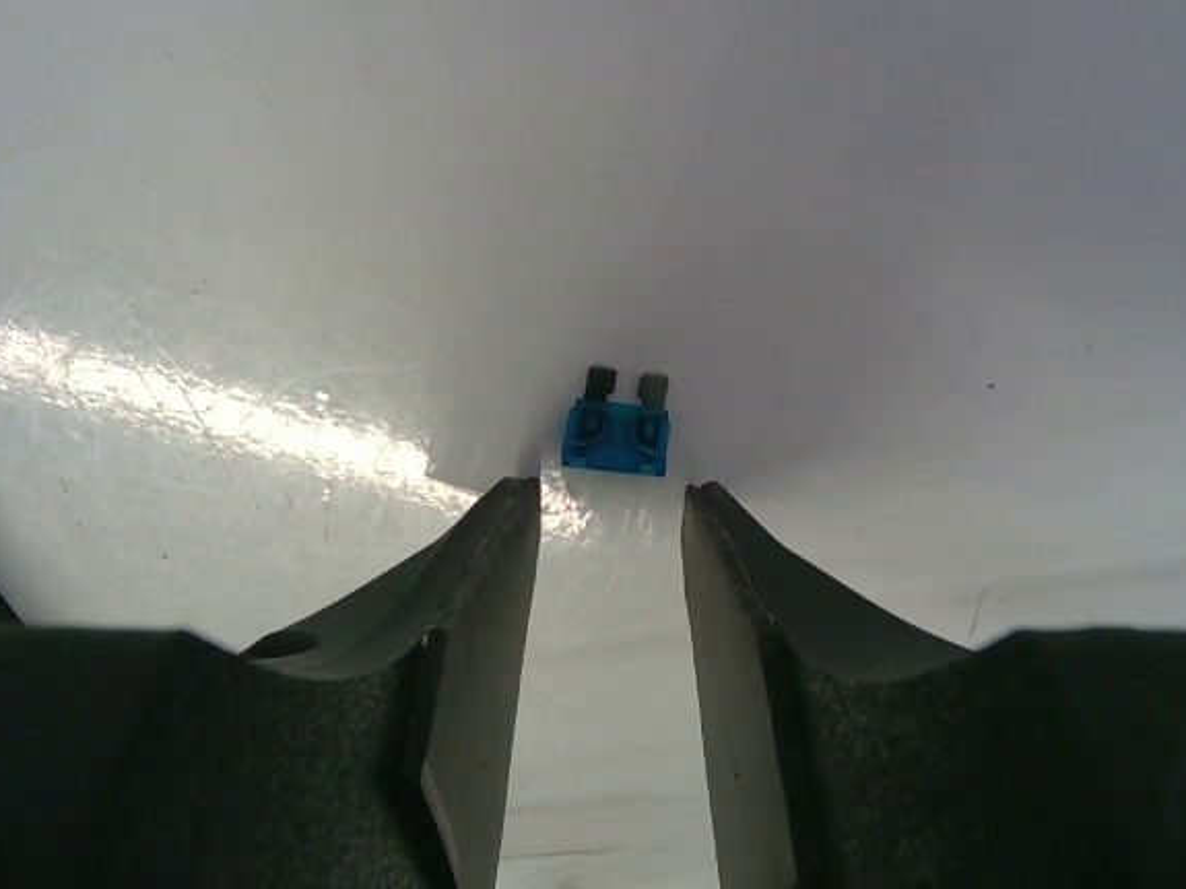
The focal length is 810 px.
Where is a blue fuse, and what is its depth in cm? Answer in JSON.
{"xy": [611, 436], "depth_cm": 14.0}
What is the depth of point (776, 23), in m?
0.115
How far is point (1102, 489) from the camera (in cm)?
15.5
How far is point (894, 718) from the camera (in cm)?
4.5
